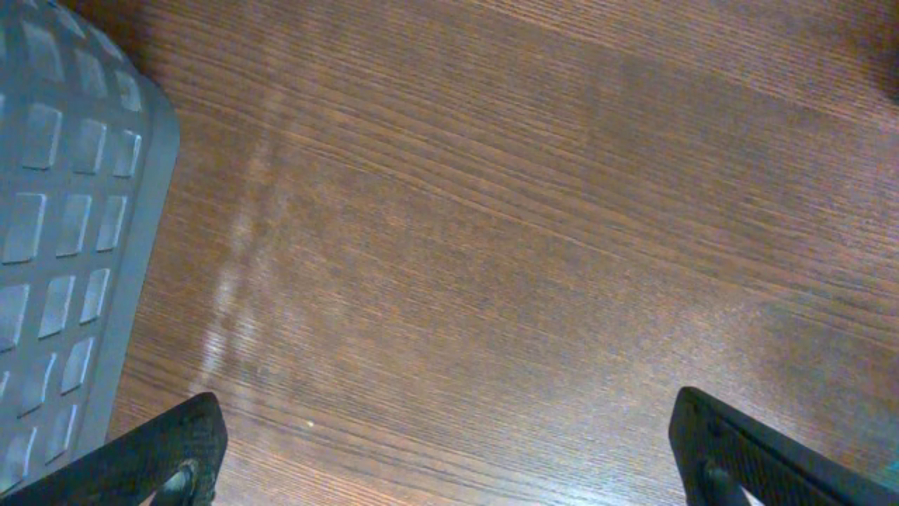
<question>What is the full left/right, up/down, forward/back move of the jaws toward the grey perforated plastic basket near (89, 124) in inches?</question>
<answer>Left 5.8 in, then up 1.5 in, then forward 4.6 in</answer>
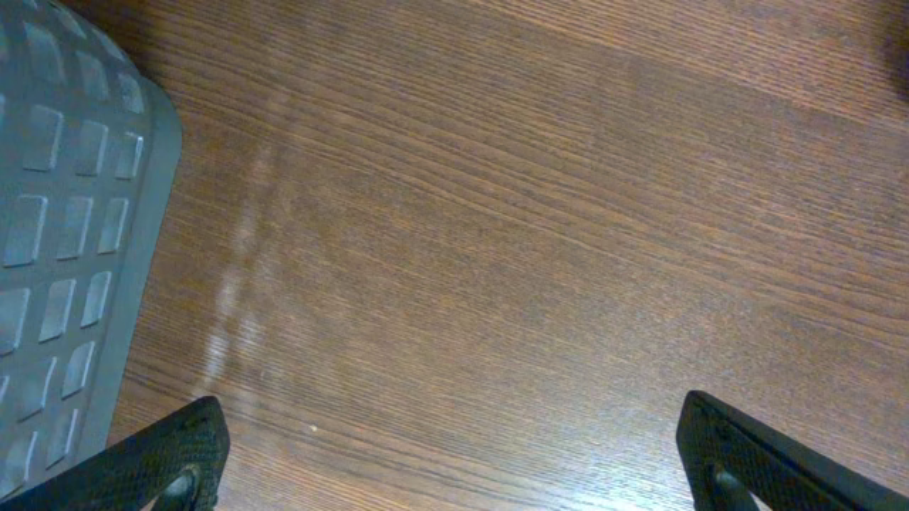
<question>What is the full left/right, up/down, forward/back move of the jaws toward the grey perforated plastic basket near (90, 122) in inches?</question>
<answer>Left 5.7 in, then up 1.6 in, then forward 4.6 in</answer>
